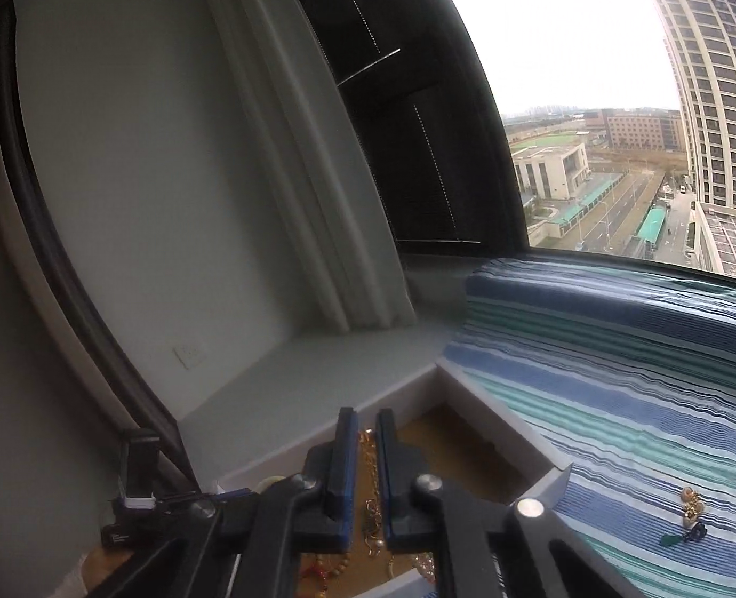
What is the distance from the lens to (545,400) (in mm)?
507

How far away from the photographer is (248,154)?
34.94 inches

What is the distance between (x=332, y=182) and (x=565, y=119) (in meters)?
0.555

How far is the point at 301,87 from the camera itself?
64.3 centimetres

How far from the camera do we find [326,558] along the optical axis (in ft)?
1.237

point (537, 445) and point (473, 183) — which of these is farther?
point (473, 183)

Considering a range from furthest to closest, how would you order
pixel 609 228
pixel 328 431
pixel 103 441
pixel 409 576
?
1. pixel 103 441
2. pixel 609 228
3. pixel 328 431
4. pixel 409 576

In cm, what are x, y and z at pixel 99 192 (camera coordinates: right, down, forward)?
(-73.9, -31.7, 64.7)

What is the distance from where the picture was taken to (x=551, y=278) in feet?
2.064

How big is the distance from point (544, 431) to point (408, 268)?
23.90 inches

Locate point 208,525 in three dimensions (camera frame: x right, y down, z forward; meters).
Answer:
(-0.036, 0.050, 0.054)

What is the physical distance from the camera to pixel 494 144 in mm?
647

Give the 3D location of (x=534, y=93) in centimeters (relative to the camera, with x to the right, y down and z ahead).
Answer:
(35.4, -45.1, 53.7)

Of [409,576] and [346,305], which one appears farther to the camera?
[346,305]

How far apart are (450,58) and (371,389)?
30.62 inches

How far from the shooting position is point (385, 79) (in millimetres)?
714

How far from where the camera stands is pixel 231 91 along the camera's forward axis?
2.667 ft

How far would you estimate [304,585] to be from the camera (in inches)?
13.32

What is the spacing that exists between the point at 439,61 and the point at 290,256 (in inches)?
28.42

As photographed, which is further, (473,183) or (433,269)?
(433,269)

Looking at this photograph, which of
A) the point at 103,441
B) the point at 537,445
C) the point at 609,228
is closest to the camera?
the point at 537,445

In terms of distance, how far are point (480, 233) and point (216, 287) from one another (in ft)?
2.489

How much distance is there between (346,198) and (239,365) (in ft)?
1.978
